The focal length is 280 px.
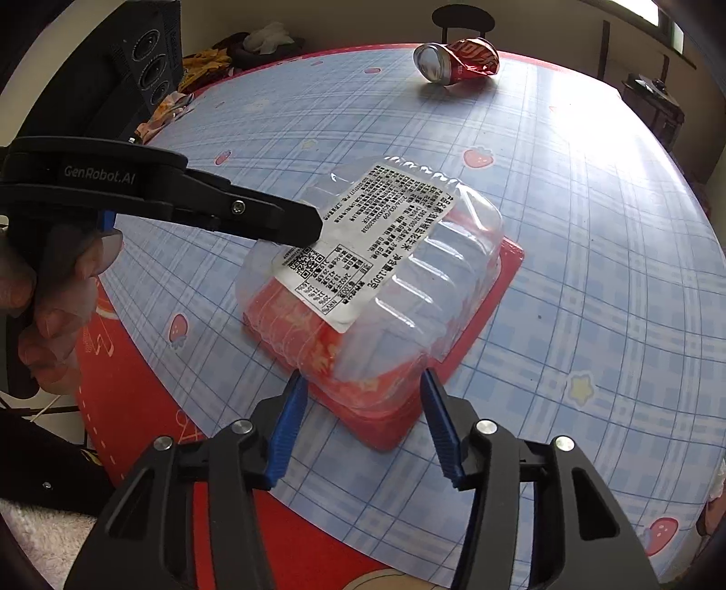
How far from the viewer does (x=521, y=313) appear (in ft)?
0.451

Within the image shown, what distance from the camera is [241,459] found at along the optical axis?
62 millimetres

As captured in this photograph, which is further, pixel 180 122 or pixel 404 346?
pixel 180 122

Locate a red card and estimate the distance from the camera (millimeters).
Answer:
(495, 291), 147 millimeters

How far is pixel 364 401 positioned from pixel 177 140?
635mm

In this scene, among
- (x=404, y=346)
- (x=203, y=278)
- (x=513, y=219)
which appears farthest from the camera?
(x=203, y=278)

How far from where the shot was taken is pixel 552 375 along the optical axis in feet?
0.391

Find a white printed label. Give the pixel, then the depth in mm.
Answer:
(364, 239), 124 mm

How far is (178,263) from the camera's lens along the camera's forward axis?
23.2cm

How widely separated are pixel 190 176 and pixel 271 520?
0.178m

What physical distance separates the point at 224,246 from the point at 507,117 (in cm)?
29.9

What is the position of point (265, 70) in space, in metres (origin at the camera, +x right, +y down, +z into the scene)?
(-0.240, -0.580, 0.489)

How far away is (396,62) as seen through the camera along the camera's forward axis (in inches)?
12.58

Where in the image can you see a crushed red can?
[455, 61]

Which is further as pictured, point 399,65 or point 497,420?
point 399,65

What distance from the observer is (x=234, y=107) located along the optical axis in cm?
39.7

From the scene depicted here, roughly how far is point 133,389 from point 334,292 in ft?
0.756

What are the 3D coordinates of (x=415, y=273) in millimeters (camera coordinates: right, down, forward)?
(23, -12, 115)

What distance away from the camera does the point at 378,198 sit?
0.132 metres

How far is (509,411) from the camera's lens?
0.391 ft
